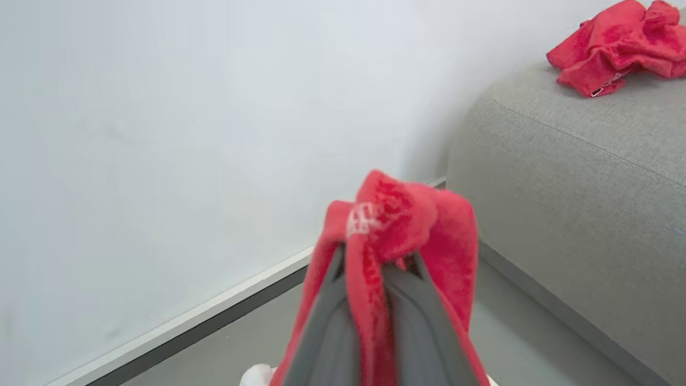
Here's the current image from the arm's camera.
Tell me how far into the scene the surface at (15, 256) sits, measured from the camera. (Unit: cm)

Around 43.0 cm.

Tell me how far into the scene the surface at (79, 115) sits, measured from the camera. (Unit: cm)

Around 39.7 cm.

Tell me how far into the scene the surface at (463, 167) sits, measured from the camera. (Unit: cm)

Around 59.3 cm.

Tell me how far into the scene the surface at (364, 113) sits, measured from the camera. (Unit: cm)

Around 60.2 cm.

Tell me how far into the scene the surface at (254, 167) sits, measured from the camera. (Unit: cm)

Around 54.3 cm.

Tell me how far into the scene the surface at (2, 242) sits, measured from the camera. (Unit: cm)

Around 41.6 cm.

